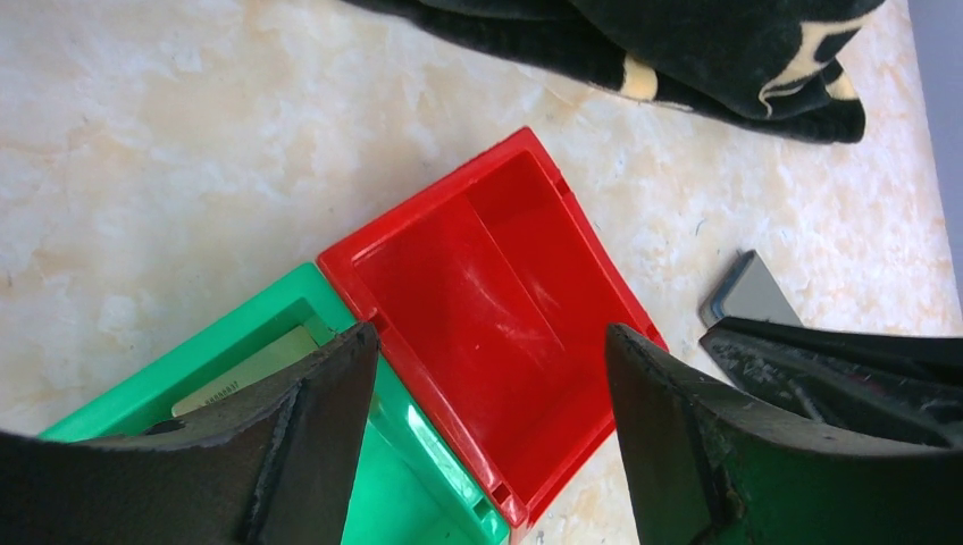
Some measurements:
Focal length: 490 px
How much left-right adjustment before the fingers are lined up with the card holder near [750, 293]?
8.0in to the right.

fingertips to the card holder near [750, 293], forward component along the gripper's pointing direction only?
6.1in.

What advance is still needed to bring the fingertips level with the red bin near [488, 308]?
3.7in.

